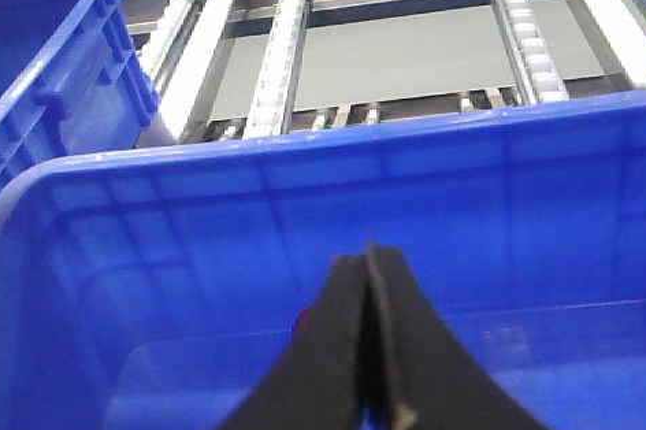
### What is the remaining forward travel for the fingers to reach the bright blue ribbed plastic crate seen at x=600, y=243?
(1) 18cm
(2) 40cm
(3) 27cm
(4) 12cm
3

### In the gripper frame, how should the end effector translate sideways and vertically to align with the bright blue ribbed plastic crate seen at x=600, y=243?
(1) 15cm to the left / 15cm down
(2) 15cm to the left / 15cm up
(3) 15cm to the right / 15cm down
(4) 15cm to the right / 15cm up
3

